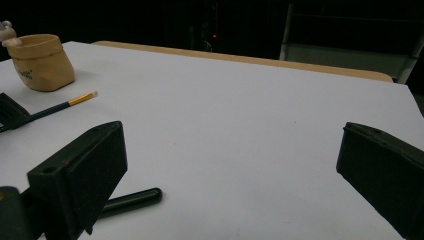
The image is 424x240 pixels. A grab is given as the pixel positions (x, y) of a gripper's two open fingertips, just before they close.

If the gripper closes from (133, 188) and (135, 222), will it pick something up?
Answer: Yes

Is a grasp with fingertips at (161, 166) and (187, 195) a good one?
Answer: No

